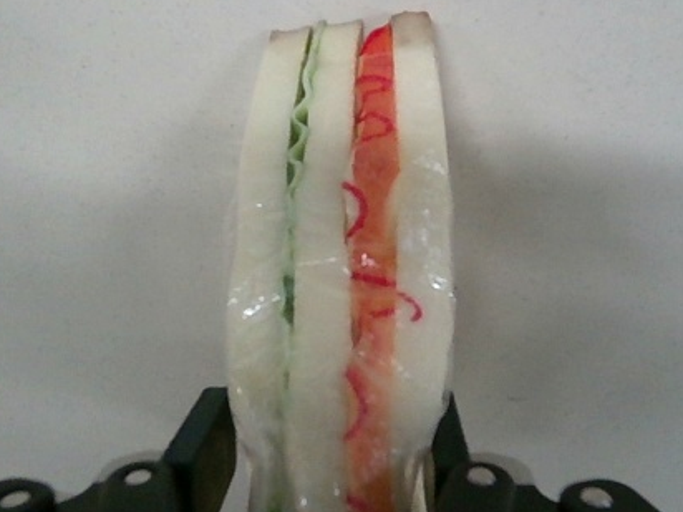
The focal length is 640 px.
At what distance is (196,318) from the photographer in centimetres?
22.1

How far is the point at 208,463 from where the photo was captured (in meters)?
0.140

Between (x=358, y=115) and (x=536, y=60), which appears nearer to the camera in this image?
(x=358, y=115)

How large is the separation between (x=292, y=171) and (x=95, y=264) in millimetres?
106

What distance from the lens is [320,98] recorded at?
0.503ft

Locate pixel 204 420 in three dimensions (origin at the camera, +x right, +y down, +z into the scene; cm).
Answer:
(-2.9, 3.5, 14.4)

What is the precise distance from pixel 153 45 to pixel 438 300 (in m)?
0.121

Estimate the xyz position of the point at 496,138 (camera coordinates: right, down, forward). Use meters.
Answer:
(0.047, -0.036, 0.190)

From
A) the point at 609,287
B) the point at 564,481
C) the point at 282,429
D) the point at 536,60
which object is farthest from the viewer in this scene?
the point at 564,481

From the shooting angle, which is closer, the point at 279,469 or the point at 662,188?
the point at 279,469

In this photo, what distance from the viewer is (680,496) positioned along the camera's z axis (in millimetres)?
225

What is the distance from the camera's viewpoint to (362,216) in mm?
136

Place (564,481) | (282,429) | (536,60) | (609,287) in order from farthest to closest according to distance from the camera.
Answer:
(564,481) > (609,287) > (536,60) > (282,429)

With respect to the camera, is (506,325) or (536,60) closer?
(536,60)

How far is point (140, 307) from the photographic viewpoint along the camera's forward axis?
221 mm

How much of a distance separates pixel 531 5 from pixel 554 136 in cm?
3.9

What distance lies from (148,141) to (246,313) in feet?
0.301

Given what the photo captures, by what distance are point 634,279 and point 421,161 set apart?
101mm

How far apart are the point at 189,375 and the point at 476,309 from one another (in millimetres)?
101

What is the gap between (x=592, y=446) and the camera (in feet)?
0.728

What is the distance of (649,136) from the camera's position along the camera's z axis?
18.5 centimetres

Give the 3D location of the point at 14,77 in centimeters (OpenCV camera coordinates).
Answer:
(-10.0, -5.5, 19.9)

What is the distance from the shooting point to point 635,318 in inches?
8.06
